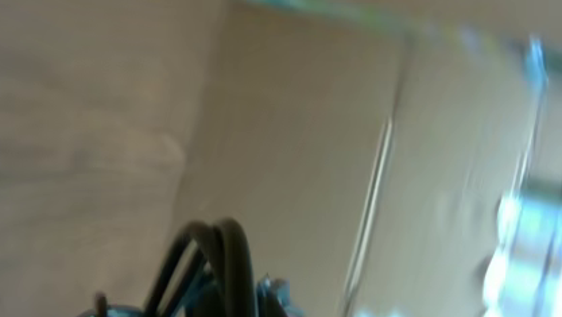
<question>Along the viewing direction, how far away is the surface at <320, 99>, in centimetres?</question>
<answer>102.1 centimetres</answer>
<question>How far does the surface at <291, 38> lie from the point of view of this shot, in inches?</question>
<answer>40.5 inches</answer>
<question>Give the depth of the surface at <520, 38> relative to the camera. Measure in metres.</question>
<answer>0.989 metres</answer>
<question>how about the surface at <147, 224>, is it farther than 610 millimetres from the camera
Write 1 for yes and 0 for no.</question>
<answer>1</answer>
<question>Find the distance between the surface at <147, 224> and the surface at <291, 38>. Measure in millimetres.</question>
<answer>537 millimetres</answer>
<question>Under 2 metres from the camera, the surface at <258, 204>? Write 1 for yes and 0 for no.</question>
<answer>1</answer>
